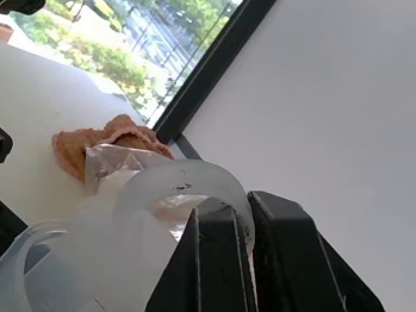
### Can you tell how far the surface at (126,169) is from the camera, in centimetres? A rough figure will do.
47 centimetres.

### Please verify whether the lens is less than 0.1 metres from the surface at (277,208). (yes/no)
Yes.

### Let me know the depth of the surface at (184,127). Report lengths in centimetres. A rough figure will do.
94 centimetres.

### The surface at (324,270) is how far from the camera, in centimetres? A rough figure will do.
7 centimetres.

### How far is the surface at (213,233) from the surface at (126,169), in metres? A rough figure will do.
0.40 metres.

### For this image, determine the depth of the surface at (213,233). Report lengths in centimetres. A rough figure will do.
7 centimetres.

